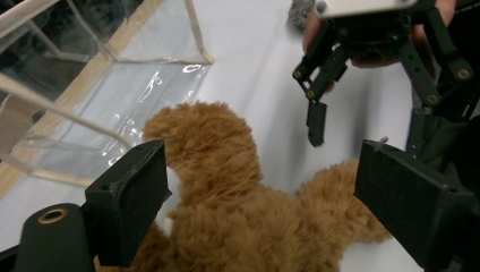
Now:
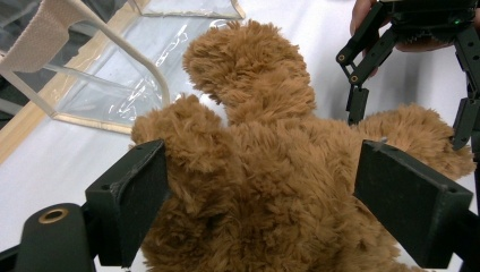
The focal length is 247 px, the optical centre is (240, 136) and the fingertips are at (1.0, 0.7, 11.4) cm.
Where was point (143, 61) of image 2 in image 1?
[104, 132]
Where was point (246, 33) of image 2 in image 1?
[193, 116]
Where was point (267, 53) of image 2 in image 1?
[213, 134]
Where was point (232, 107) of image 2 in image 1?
[184, 185]
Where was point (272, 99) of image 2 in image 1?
[216, 181]
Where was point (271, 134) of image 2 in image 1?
[210, 223]
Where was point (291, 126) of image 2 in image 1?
[231, 210]
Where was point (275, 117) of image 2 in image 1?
[218, 200]
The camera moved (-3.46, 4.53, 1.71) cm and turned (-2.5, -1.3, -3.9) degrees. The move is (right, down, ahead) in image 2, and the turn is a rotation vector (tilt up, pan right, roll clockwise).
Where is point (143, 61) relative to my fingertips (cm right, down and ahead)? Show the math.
Same point in image 1: (104, 132)
Lens distortion: small
Corrected for the turn = (104, 132) rotated by (2.5, 1.3, 3.9) degrees = (112, 112)
Disparity in y = 112 - 61 = 51 px
Pixels from centre = 112 - 136 = -24 px
Depth = (focal length · move down - pixels from centre · move ahead) / disparity = (247 · 4.53 - (-24) · 1.71) / 51 = (1118.91 - (-41.04)) / 51 = 1159.95 / 51 = 22.7 cm
Right of the camera = (x - centre x) · depth / focal length = (143 - 240) · 22.7 / 247 = -8.9 cm
Down from the camera = (y - centre y) · depth / focal length = (61 - 136) · 22.7 / 247 = -6.9 cm
From the fingertips = (right, down, depth) - fingertips = (-8.9, -6.9, 22.7) - (1.0, 0.7, 11.4) = (-9.9, -7.6, 11.3) cm
Between the fingers? no
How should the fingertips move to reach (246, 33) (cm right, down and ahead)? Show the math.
Same point in image 1: (193, 116)
Lens distortion: small
Corrected for the turn = (193, 116) rotated by (2.5, 1.3, 3.9) degrees = (200, 102)
Disparity in y = 102 - 33 = 69 px
Pixels from centre = 102 - 136 = -34 px
Depth = (focal length · move down - pixels from centre · move ahead) / disparity = (247 · 4.53 - (-34) · 1.71) / 69 = (1118.91 - (-58.14)) / 69 = 1177.05 / 69 = 17.1 cm
Right of the camera = (x - centre x) · depth / focal length = (246 - 240) · 17.1 / 247 = 0.4 cm
Down from the camera = (y - centre y) · depth / focal length = (33 - 136) · 17.1 / 247 = -7.1 cm
From the fingertips = (right, down, depth) - fingertips = (0.4, -7.1, 17.1) - (1.0, 0.7, 11.4) = (-0.6, -7.8, 5.7) cm
Between the fingers? no
